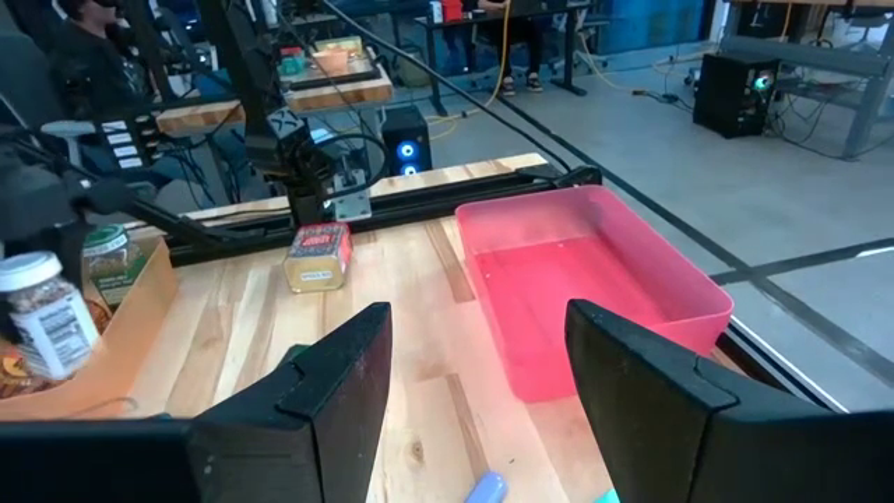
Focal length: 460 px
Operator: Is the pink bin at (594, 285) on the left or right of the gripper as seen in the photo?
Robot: Right, no doubt.
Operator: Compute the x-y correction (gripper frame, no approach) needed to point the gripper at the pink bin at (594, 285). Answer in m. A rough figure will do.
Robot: It's 0.16 m to the right and 0.16 m down in the gripper's frame.
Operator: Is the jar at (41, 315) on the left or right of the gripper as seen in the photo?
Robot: Left, no doubt.
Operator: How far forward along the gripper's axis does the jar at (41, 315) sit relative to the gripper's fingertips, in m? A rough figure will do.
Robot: I'd say 0.22 m.
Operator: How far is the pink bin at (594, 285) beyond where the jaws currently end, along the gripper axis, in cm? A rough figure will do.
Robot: Estimated 38 cm.
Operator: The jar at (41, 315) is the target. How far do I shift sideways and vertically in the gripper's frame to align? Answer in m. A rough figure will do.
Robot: To center the jar at (41, 315) on the tool axis, the gripper moves 0.34 m to the left and 0.12 m down.
